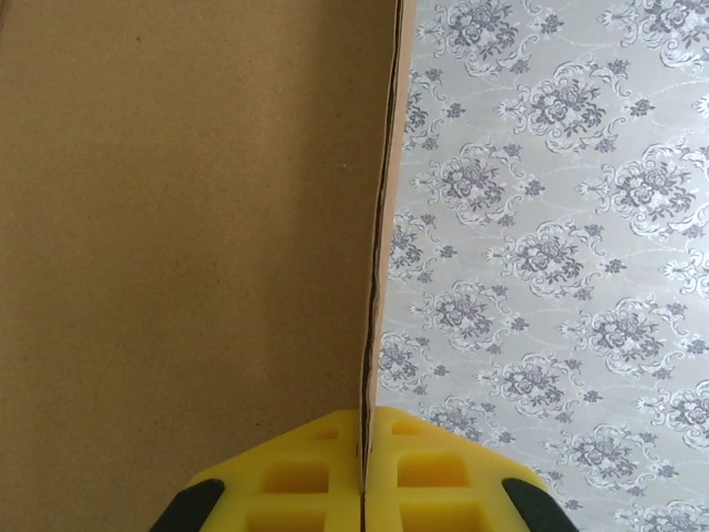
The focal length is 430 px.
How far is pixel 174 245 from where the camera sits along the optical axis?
13.1 cm

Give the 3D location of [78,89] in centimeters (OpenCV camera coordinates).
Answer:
(-8.8, -5.6, 13.5)

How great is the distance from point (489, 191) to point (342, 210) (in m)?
0.255

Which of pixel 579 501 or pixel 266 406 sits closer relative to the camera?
pixel 266 406

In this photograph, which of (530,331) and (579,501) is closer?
(530,331)

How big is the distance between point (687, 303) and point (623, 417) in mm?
110

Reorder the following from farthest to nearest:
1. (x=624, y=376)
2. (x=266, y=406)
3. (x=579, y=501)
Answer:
1. (x=579, y=501)
2. (x=624, y=376)
3. (x=266, y=406)

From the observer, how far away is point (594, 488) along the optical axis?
1.276ft

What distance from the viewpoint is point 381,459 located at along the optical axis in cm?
7.0

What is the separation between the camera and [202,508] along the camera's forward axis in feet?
0.188

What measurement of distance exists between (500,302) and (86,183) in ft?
1.056

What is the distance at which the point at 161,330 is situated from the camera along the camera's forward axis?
13.1 cm

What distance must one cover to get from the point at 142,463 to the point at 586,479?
400 mm

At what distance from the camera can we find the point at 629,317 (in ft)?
1.118

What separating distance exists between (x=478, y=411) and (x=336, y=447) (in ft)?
1.215

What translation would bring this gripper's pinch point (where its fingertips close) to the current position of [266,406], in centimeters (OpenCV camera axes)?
(-2.7, 0.5, 3.3)

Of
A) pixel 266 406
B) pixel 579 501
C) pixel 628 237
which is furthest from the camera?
pixel 579 501

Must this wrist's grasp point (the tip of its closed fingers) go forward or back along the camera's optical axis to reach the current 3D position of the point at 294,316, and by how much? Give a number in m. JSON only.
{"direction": "forward", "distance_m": 0.034}

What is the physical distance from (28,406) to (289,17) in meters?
0.147

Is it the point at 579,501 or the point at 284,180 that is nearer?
the point at 284,180

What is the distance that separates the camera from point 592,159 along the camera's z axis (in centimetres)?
32.0

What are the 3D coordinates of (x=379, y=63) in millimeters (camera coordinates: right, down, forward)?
(7, -59, 125)

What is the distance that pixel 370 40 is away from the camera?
0.125 metres

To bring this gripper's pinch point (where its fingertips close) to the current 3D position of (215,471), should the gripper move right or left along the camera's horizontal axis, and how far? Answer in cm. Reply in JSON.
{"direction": "left", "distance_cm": 2.3}

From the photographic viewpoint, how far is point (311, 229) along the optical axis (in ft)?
0.420

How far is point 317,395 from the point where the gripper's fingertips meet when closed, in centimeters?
3.3

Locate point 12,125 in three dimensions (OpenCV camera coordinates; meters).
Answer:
(-0.110, -0.045, 0.138)
